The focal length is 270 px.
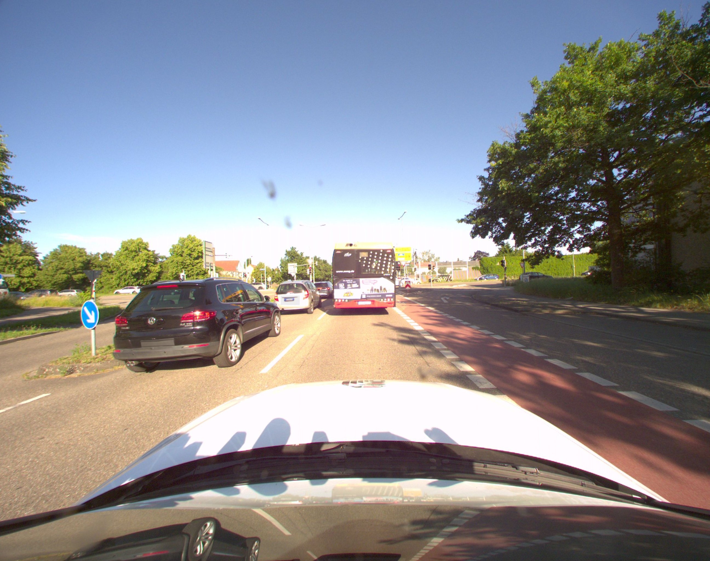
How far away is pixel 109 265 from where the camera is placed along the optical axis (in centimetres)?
5452

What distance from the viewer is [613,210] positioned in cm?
1286

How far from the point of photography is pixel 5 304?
20591 mm

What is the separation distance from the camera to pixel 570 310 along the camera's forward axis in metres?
10.4

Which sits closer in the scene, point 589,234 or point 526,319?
point 526,319

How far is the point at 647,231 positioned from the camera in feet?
53.7

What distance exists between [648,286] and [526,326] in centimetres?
941

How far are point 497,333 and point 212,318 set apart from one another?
6827mm

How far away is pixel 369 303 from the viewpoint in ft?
35.3

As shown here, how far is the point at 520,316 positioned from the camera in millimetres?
10215

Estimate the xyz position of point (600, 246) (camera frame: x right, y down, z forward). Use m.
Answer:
(14.58, -1.96, 16.14)

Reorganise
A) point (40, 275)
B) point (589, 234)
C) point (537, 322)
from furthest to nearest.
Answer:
point (40, 275)
point (589, 234)
point (537, 322)

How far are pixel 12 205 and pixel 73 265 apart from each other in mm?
67446

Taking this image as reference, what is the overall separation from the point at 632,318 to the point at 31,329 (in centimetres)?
2412

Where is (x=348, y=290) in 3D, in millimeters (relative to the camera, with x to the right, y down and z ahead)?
(-470, 463, 10653)

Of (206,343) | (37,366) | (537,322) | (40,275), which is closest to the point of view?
(206,343)

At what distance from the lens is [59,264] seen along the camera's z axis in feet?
179

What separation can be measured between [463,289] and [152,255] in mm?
75389

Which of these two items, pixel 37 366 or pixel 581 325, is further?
pixel 581 325

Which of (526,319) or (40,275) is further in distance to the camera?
(40,275)

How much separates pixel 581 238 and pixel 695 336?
13140 millimetres

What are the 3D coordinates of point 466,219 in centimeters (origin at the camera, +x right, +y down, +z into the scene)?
(629, -348, 1570)

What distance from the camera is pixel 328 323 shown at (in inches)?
363
